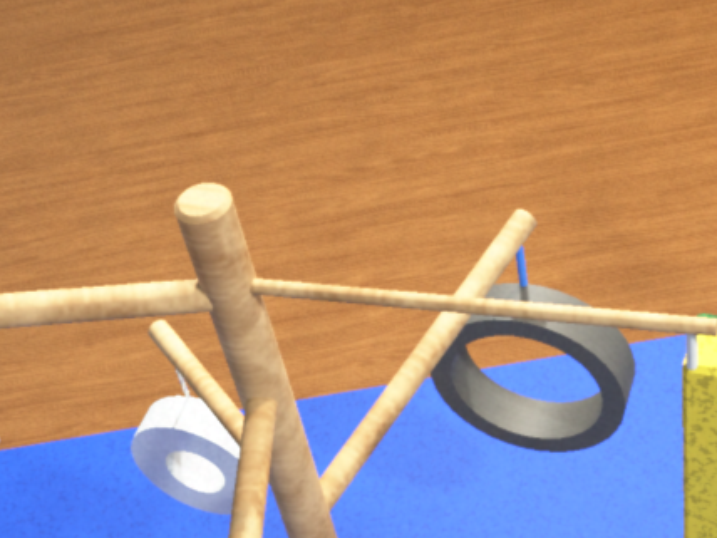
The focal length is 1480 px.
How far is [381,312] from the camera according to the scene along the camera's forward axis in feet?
7.151

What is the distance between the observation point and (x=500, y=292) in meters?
0.706

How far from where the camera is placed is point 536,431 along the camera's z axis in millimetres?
752

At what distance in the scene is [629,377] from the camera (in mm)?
710

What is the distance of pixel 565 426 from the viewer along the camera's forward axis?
747 millimetres

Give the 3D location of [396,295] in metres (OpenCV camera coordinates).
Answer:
(0.013, 0.009, 0.495)

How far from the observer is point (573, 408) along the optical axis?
0.753 metres

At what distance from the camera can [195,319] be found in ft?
7.334

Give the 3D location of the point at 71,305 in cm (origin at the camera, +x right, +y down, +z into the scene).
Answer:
(-9.8, 1.3, 50.6)

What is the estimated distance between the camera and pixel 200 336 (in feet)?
7.247

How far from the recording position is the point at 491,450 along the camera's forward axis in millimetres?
891

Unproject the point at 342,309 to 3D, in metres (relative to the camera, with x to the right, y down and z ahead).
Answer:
(-0.023, 0.060, 2.198)
